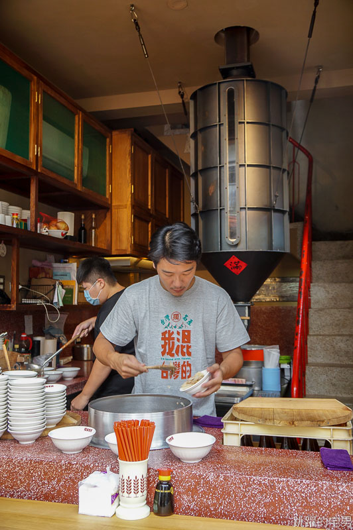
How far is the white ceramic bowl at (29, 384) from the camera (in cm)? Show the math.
Endpoints: (8, 384), (45, 383)
Real size ≈ 12.6 cm
Apparent size = √((45 − 8)² + (384 − 383)²) = 37 px
Focal length ≈ 480 px
Depth = focal length × real size / apparent size = 480 × 12.6 / 37 = 163.5 cm
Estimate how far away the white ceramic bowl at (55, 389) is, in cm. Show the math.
Endpoints: (44, 390), (66, 388)
Real size ≈ 8.4 cm
Apparent size = √((66 − 44)² + (390 − 388)²) = 22 px
Depth = focal length × real size / apparent size = 480 × 8.4 / 22 = 183.3 cm
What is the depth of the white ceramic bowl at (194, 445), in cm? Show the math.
Endpoints: (165, 441), (215, 441)
Real size ≈ 14.8 cm
Apparent size = 215 − 165 = 50 px
Depth = focal length × real size / apparent size = 480 × 14.8 / 50 = 142.1 cm
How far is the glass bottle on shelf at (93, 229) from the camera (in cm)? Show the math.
Endpoints: (93, 213), (93, 246)
Real size ≈ 32.0 cm
Apparent size = 246 − 213 = 33 px
Depth = focal length × real size / apparent size = 480 × 32.0 / 33 = 465.5 cm
